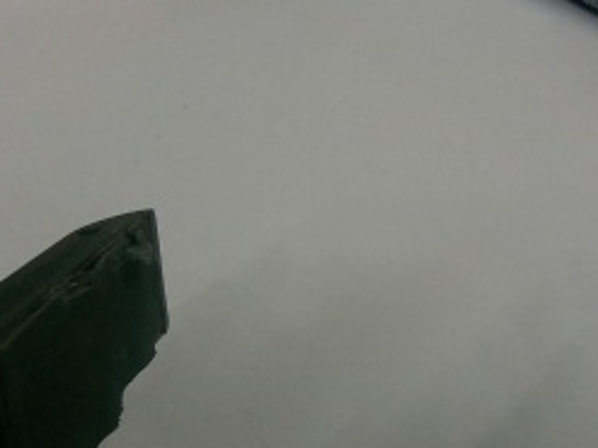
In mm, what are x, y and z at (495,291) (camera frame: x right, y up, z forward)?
(63, -22, 164)

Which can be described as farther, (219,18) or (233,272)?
(219,18)

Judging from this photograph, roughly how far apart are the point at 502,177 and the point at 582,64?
94mm

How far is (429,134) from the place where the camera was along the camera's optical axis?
21.0cm

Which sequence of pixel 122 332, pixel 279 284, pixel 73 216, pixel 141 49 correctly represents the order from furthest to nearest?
pixel 141 49
pixel 73 216
pixel 279 284
pixel 122 332

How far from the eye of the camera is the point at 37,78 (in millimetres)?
241

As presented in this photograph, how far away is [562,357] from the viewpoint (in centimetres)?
14.8

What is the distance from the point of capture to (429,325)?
0.519 feet

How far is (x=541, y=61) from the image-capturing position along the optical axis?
0.781 ft

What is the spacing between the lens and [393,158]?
7.97 inches

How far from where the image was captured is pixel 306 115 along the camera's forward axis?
0.723 feet

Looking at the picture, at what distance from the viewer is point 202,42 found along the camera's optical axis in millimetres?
255

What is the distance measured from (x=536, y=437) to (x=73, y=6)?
28.0cm

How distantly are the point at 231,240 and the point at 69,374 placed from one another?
11.4 cm

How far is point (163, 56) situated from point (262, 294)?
0.14 meters

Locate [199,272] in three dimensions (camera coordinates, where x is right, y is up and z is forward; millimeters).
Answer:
(-31, -15, 175)

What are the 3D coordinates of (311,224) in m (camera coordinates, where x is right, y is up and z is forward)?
(0.005, 0.000, 0.185)

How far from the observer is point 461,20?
10.32 inches

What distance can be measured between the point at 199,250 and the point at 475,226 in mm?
95

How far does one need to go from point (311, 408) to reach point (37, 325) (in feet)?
0.32

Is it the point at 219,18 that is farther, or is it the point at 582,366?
the point at 219,18

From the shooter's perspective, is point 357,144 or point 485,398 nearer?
point 485,398

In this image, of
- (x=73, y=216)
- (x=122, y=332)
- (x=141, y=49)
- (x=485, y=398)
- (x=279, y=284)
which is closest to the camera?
(x=122, y=332)
